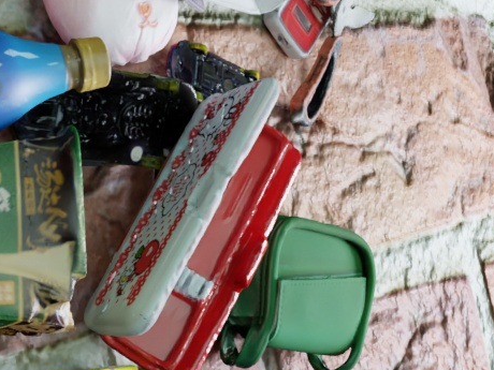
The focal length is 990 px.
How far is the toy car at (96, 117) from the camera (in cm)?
67.9
